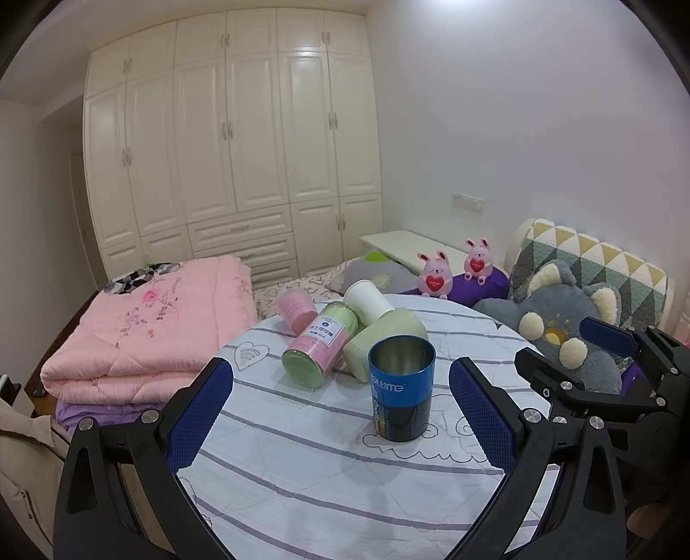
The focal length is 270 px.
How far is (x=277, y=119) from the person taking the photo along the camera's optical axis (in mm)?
1630

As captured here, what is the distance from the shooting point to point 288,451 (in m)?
0.25

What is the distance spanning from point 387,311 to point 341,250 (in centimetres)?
183.0

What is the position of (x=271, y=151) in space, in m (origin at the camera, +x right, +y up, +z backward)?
(-0.491, 0.953, -1.710)

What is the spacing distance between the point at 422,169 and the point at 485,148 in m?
0.56

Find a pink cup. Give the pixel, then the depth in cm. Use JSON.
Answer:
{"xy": [296, 307], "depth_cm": 44.4}

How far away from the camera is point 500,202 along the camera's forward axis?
1106 mm

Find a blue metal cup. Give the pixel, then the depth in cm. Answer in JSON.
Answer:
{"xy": [401, 387], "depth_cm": 22.0}

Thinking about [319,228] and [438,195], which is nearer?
[438,195]

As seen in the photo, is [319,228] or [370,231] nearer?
[319,228]

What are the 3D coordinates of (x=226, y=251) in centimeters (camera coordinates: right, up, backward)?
(-83.2, 23.6, -183.0)

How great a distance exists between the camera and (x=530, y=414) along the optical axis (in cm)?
6.2

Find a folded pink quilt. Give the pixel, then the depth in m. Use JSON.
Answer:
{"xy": [147, 326], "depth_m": 0.766}

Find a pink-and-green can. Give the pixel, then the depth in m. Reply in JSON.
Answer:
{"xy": [321, 346], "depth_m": 0.336}

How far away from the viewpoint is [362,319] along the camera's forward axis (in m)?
0.43

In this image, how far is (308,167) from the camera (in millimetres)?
1861

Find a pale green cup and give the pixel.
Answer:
(375, 336)

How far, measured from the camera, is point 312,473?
0.22 m

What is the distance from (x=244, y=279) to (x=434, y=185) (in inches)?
50.23

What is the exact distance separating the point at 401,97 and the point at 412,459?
2.04 metres

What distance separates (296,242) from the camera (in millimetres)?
2031

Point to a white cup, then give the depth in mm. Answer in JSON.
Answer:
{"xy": [368, 297], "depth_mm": 439}

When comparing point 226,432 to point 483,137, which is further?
point 483,137
